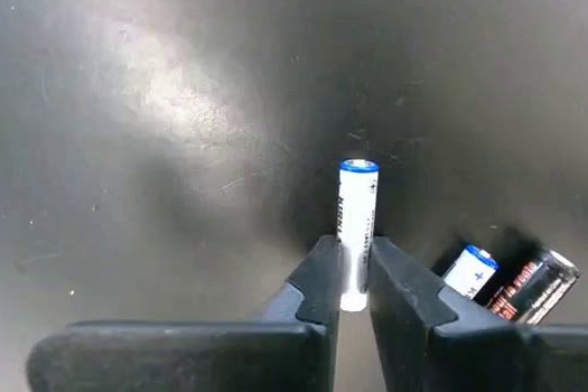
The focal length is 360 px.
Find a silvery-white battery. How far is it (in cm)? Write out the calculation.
Location: (356, 218)
Edge pixels: (351, 311), (359, 159)
Apparent span = sqrt((359 - 351)^2 + (311 - 159)^2) = 152 px
Physical span: about 4.3 cm
Depth = focal length * physical span / apparent span = 360 * 4.3 / 152 = 10.2 cm
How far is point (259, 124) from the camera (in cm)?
9.1
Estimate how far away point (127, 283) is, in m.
0.105
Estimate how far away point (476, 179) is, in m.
0.094
